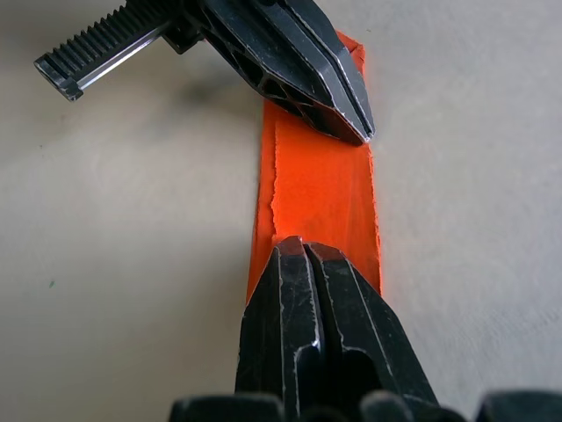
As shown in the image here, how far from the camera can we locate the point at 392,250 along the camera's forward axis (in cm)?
11.0

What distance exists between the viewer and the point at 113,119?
0.478 feet

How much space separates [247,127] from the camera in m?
0.137

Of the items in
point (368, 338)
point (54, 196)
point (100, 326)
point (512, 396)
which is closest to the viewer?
point (512, 396)

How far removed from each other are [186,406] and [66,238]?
0.106 metres

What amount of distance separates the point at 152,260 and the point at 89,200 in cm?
3.8

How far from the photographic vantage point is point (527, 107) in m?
0.124

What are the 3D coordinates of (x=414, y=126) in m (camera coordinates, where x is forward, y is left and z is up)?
(0.127, -0.050, 0.031)

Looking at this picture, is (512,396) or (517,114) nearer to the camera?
(512,396)

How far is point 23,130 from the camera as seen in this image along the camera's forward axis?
149 millimetres

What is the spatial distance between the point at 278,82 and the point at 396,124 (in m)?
0.047

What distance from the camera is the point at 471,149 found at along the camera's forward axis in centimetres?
12.1

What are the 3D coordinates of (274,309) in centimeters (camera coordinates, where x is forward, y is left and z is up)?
(6.5, 0.1, -1.9)

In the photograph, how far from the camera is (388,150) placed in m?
0.124

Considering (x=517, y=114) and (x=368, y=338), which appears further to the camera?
(x=517, y=114)

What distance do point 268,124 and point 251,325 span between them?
0.296 feet

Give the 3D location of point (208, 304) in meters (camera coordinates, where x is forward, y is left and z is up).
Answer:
(0.110, 0.023, -0.031)

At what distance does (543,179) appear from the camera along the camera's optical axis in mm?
113

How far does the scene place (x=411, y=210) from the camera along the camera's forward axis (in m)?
0.114

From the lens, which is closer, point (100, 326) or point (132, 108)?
point (100, 326)

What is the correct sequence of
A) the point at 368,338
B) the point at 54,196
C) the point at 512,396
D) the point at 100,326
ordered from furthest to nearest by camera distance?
the point at 54,196
the point at 100,326
the point at 368,338
the point at 512,396

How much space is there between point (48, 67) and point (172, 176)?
2.05 inches

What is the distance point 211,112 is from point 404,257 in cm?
9.4
